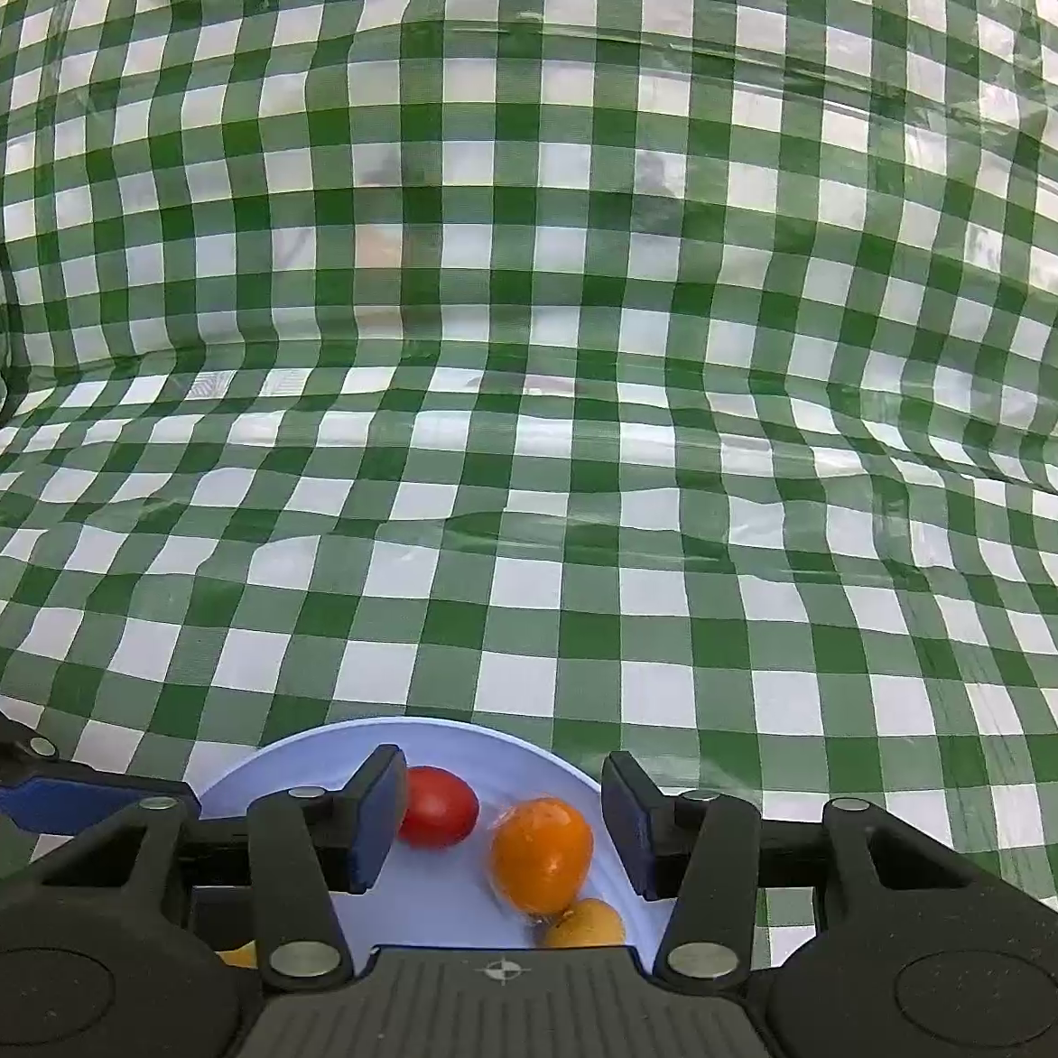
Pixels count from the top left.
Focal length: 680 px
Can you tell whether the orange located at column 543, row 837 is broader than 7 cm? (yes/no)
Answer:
no
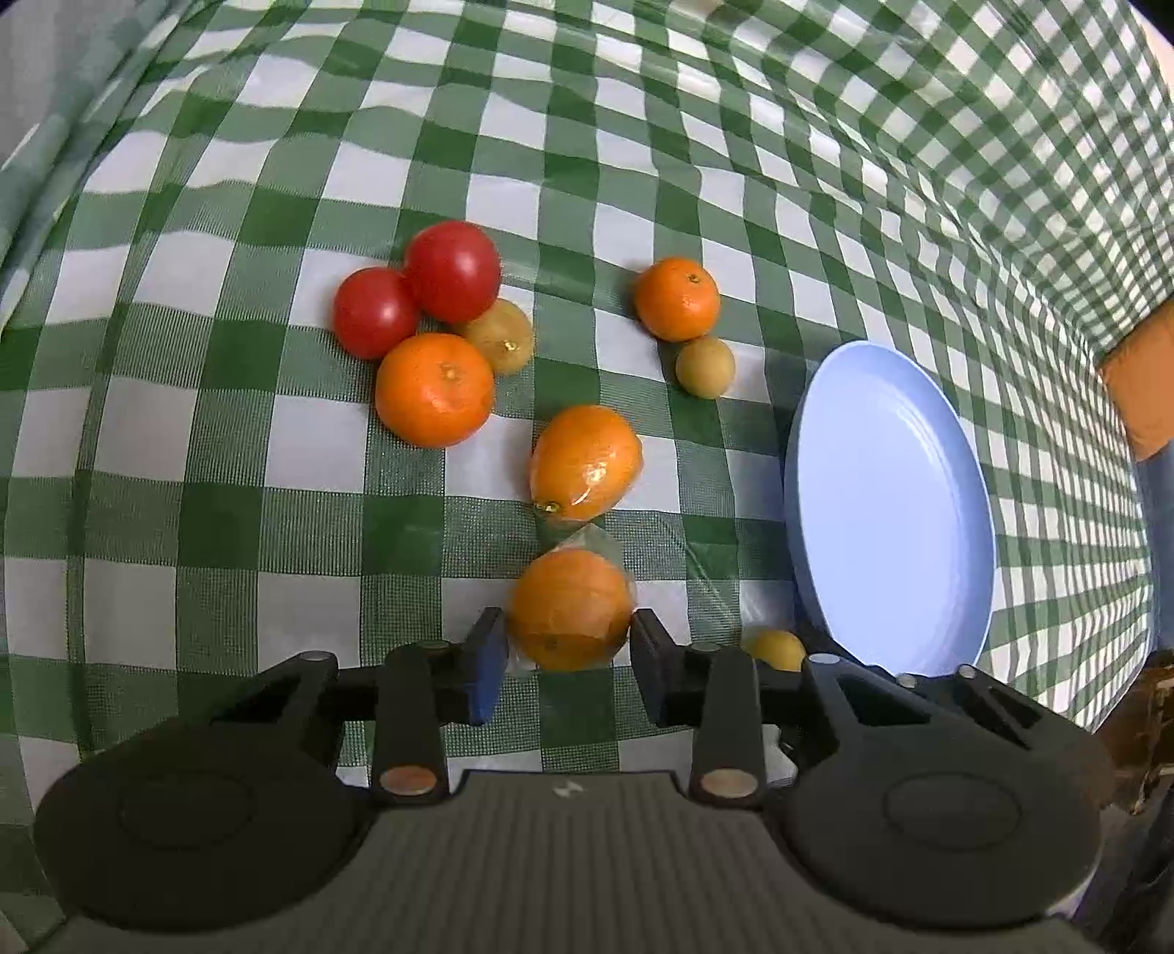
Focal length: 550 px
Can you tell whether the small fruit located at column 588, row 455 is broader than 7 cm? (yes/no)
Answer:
no
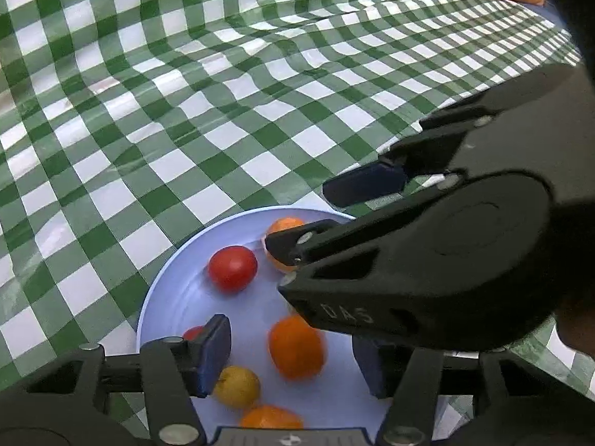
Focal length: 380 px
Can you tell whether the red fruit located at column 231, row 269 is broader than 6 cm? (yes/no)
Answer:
no
